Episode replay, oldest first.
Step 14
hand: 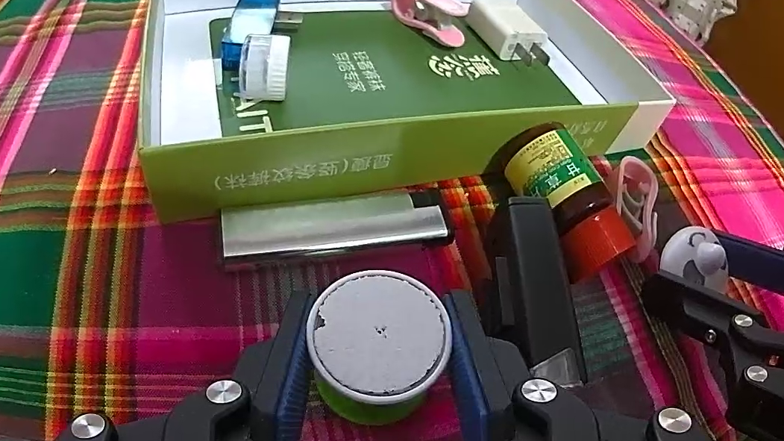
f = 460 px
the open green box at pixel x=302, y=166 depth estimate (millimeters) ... 143
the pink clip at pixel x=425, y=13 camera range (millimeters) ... 243
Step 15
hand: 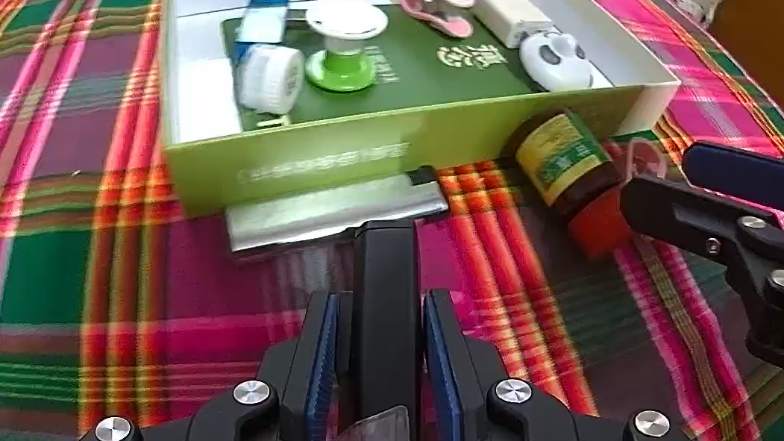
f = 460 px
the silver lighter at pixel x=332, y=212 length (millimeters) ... 74
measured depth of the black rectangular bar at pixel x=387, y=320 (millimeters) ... 108
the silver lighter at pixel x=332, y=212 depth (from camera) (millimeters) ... 151
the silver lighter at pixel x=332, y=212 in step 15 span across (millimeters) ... 17
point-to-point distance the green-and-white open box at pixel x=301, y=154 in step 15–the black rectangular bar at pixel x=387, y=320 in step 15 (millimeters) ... 62
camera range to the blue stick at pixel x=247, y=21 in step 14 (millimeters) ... 201
